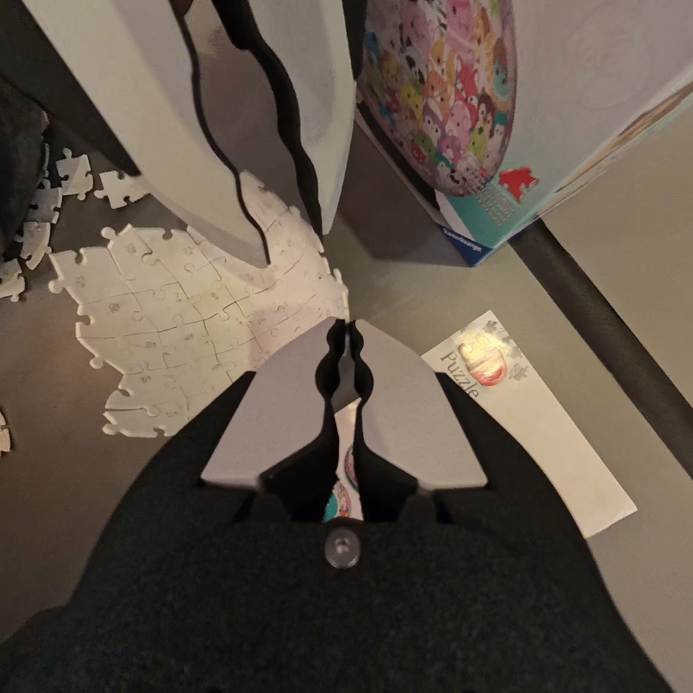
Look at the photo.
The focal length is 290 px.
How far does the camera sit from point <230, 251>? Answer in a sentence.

The range from the camera to point <230, 251> is 11.4 centimetres.

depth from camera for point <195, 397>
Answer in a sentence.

The camera sees point <195, 397> at a depth of 16.3 centimetres.

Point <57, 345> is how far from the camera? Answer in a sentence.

The camera depth at point <57, 345> is 23.3 centimetres.

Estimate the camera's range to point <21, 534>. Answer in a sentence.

As far as I can tell, point <21, 534> is 23.9 centimetres from the camera.

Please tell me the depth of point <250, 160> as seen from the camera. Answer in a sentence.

Point <250, 160> is at a depth of 20.9 centimetres.

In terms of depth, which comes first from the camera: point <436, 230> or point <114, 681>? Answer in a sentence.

Of point <436, 230> and point <114, 681>, the lower depth value goes to point <114, 681>.

